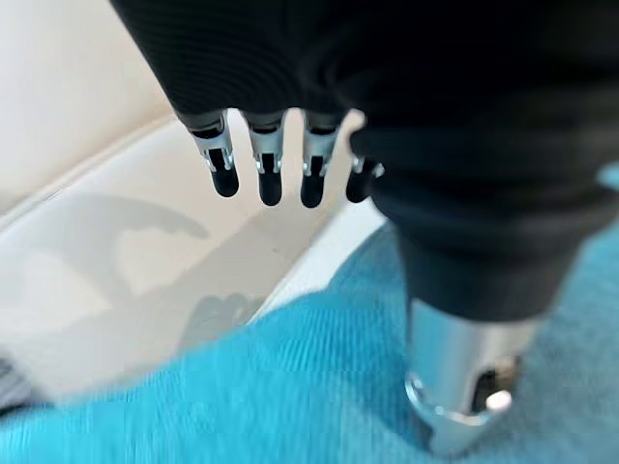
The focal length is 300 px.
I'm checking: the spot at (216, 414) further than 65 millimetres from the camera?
yes

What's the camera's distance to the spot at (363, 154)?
65 millimetres or so.

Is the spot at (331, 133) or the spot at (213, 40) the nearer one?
That would be the spot at (213, 40).

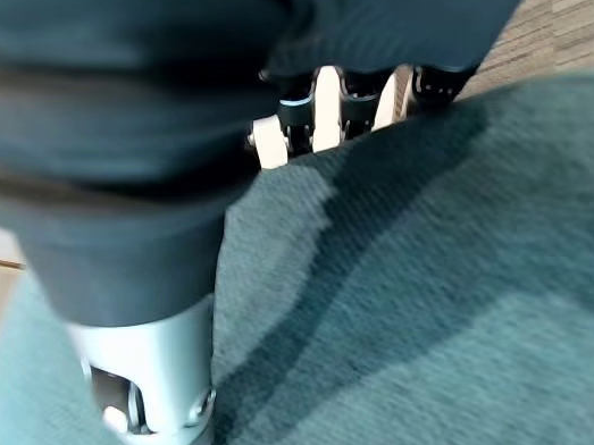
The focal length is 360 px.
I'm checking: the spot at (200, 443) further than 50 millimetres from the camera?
yes

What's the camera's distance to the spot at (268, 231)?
120 millimetres or so.

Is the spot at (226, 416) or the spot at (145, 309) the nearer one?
That would be the spot at (145, 309).

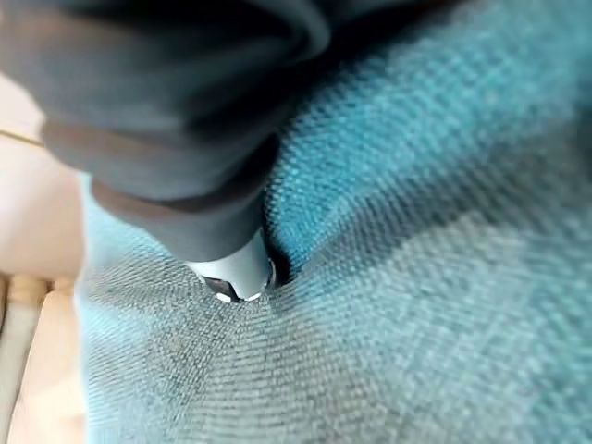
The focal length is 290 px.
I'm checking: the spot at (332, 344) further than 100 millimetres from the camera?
no

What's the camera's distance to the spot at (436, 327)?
71 millimetres or so.

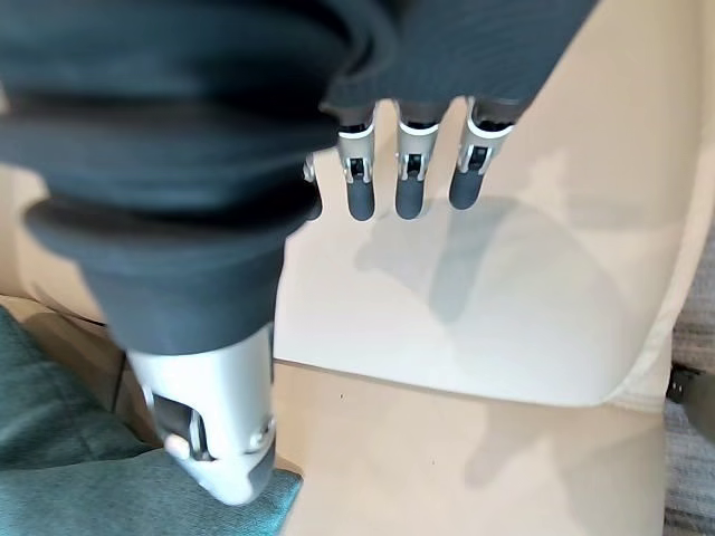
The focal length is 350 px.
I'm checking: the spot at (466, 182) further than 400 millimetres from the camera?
no

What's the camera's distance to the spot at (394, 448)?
285 millimetres or so.

